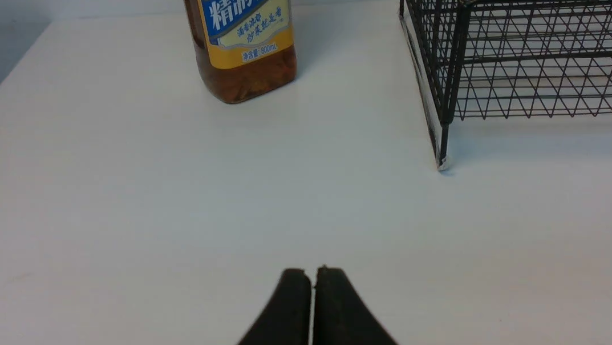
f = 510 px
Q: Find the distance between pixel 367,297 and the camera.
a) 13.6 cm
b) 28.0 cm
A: b)
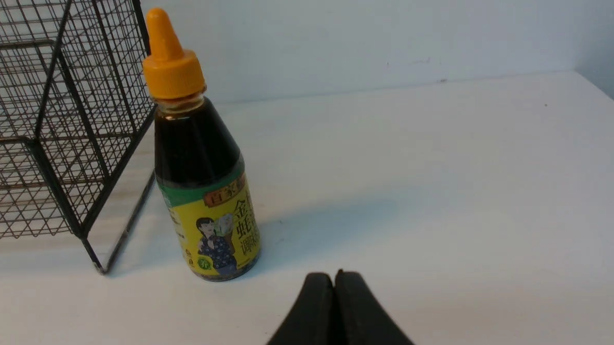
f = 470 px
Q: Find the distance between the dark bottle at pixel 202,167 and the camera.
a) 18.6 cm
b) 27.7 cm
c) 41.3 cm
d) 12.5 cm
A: b)
